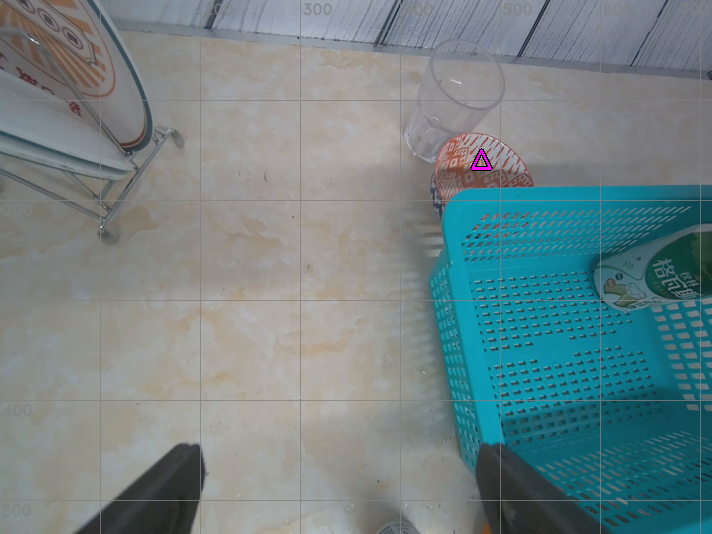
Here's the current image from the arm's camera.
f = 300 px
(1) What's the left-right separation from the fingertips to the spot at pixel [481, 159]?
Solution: 16.9 centimeters to the right
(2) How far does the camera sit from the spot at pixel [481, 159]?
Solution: 33.3 centimeters
